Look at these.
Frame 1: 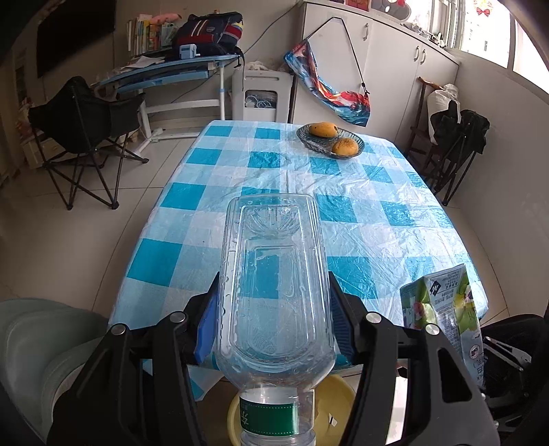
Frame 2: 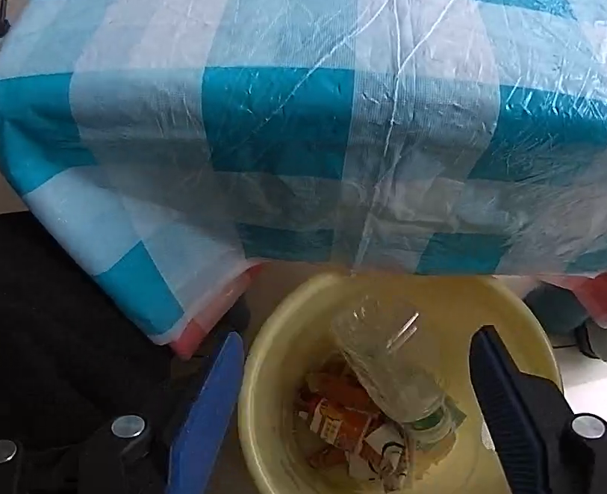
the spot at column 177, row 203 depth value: 8.6 inches
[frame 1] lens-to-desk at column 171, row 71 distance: 31.6 inches
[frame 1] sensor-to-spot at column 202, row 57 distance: 28.3 inches
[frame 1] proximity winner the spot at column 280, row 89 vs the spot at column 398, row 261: the spot at column 398, row 261
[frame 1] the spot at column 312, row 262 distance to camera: 4.0 inches
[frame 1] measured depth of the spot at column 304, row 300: 3.6 inches
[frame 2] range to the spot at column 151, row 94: 6.1 inches
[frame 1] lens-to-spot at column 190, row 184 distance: 11.8 inches
